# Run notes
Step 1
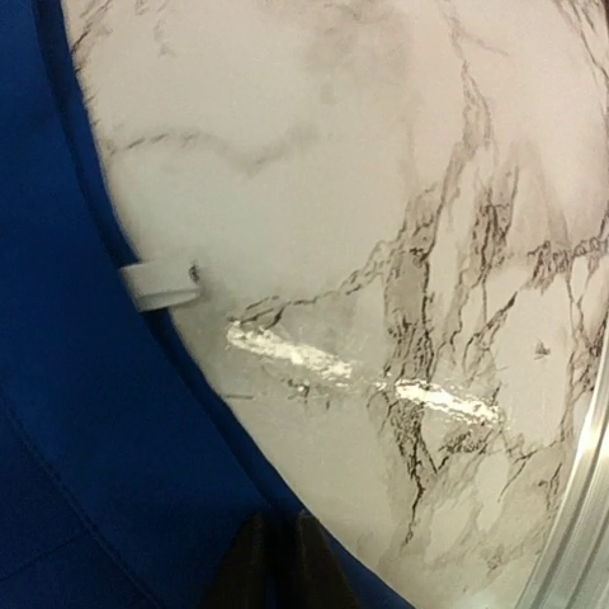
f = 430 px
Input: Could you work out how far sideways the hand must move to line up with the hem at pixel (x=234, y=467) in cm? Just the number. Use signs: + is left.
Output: +1.2
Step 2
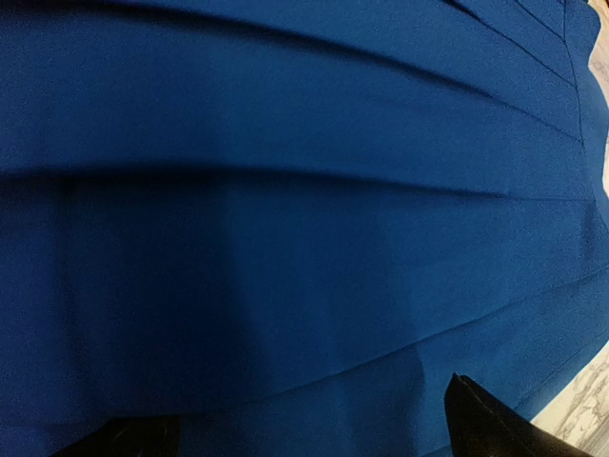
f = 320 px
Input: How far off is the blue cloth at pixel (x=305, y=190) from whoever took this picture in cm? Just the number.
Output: 9.0
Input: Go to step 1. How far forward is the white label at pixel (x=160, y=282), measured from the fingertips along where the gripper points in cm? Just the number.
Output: 3.1
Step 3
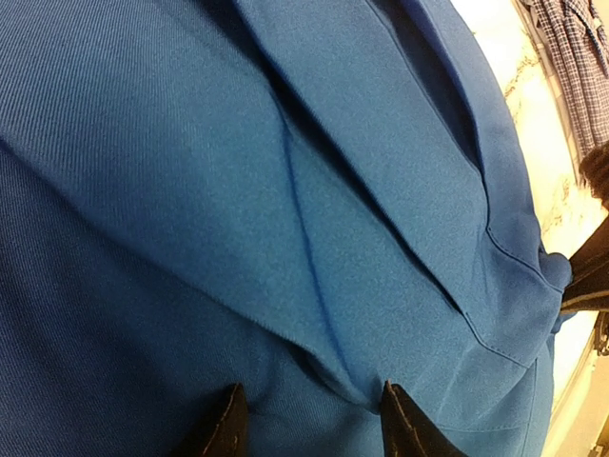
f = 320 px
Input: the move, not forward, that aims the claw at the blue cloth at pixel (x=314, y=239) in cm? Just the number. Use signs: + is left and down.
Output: +0.0, -4.4
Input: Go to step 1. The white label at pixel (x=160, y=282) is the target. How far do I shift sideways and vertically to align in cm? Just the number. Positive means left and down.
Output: +2.9, -5.2
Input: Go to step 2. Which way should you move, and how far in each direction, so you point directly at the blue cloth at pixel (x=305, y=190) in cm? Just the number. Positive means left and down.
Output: +0.3, -6.1
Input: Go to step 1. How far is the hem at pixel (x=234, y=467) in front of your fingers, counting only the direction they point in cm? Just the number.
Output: 1.3
